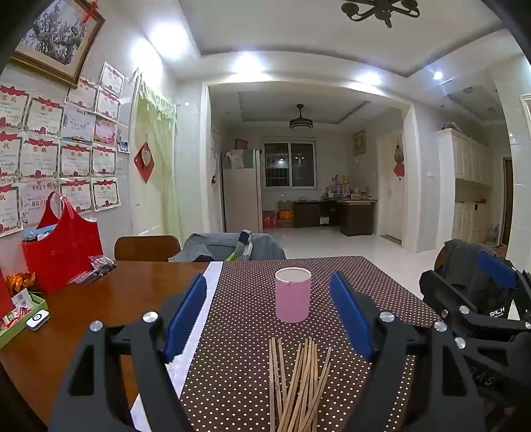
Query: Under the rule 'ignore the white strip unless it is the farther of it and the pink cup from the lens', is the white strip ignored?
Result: Yes.
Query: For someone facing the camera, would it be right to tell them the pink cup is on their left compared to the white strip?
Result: Yes.
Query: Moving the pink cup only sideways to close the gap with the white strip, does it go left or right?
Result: Left.
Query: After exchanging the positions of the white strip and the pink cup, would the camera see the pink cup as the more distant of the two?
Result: No.
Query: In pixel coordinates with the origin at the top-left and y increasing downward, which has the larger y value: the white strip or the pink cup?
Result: The white strip.
